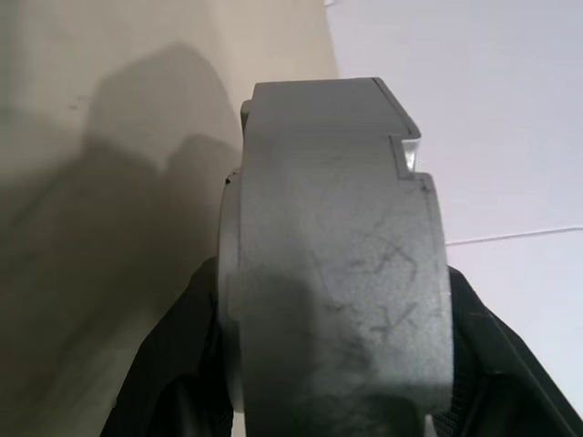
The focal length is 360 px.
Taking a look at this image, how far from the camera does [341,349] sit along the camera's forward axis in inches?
2.24

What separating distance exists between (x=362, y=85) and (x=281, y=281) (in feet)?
0.214

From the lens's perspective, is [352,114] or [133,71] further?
[133,71]

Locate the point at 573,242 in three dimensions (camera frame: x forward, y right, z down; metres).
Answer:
(0.527, 0.420, 0.034)

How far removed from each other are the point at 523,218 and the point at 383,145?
57.2cm

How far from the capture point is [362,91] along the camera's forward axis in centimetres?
9.4

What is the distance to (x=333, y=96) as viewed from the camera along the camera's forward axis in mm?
91

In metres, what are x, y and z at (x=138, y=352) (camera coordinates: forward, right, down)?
(0.063, -0.027, 0.024)

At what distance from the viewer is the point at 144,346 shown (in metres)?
0.064

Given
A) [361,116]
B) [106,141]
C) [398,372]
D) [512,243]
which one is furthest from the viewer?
[512,243]

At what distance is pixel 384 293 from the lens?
0.058 metres

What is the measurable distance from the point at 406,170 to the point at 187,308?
49mm

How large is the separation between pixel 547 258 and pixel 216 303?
2.049 feet

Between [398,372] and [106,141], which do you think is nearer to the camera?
[398,372]

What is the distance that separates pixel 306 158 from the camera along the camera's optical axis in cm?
6.6

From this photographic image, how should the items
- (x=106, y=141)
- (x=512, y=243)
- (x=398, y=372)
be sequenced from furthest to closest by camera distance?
(x=512, y=243)
(x=106, y=141)
(x=398, y=372)

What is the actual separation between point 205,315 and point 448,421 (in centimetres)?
4.8

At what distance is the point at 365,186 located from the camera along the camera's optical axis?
0.208ft

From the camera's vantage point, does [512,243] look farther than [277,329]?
Yes

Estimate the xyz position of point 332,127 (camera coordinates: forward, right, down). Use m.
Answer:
(0.073, 0.008, -0.019)

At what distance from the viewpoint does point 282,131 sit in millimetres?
72

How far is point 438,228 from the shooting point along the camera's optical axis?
0.203 feet

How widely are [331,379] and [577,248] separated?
0.632 meters
